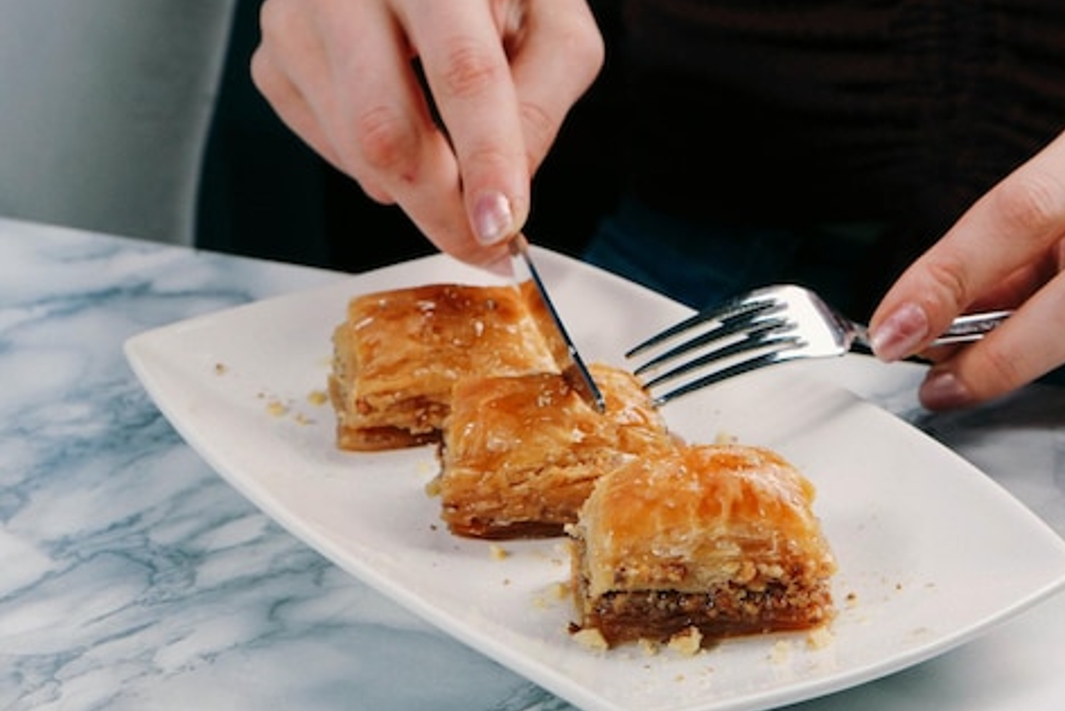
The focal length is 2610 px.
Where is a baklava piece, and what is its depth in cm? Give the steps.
Position in the image: (700, 549)
Opposite edges: (574, 556), (824, 540)
Size in pixels = sqrt((824 - 574)**2 + (556 - 540)**2) = 251 px
Physical size ~ 5.5 cm
Distance from the camera = focal length * physical size / size in pixels = 2610 * 5.5 / 251 = 57.2 cm
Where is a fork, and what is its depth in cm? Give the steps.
Position in the image: (763, 339)
Opposite edges: (628, 357), (1007, 312)
Size in pixels = sqrt((1007 - 628)**2 + (357 - 312)**2) = 382 px
Physical size ~ 9.6 cm
Distance from the camera = focal length * physical size / size in pixels = 2610 * 9.6 / 382 = 65.6 cm
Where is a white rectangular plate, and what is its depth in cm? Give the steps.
Position in the image: (520, 597)
Opposite edges: (154, 400), (1054, 590)
Size in pixels = sqrt((1054 - 154)**2 + (590 - 400)**2) = 920 px
Physical size ~ 21.5 cm
Distance from the camera = focal length * physical size / size in pixels = 2610 * 21.5 / 920 = 61.0 cm
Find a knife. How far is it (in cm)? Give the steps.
Position in the image: (553, 326)
Opposite edges: (511, 240), (599, 411)
Size in pixels = sqrt((599 - 511)**2 + (411 - 240)**2) = 192 px
Physical size ~ 4.8 cm
Distance from the camera = focal length * physical size / size in pixels = 2610 * 4.8 / 192 = 65.2 cm
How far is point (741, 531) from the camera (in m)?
0.570
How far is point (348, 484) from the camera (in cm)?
63.3
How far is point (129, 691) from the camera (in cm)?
56.9
